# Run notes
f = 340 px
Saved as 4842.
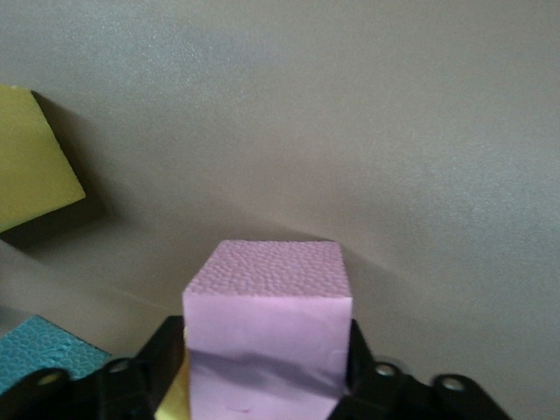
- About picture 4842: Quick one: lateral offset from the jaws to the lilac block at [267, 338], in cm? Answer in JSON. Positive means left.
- {"left_cm": -0.5}
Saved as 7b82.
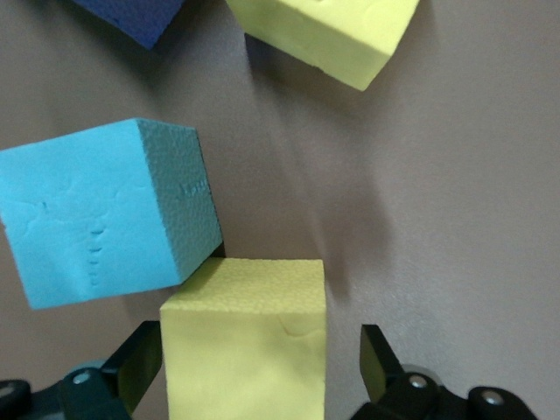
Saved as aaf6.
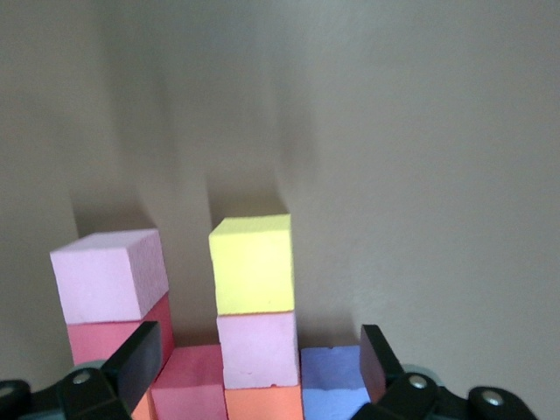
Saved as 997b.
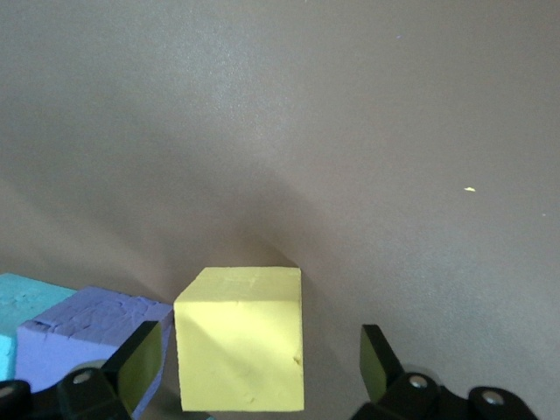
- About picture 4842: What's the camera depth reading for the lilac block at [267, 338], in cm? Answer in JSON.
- {"result_cm": 11.7}
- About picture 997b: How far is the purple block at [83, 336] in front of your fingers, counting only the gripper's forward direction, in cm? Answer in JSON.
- {"result_cm": 0.9}
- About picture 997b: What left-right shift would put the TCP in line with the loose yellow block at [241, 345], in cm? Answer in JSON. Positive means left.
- {"left_cm": 1.0}
